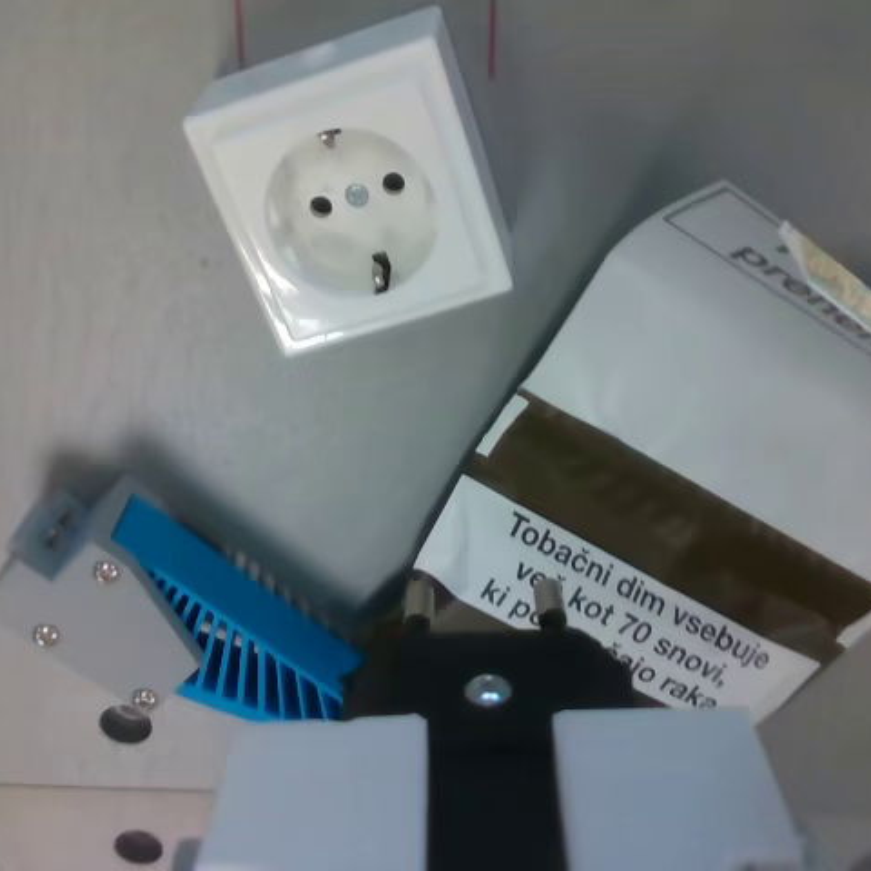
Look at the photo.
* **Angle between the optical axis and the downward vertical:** 26°
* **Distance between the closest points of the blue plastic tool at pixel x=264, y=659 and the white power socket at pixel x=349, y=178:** 0.085 meters
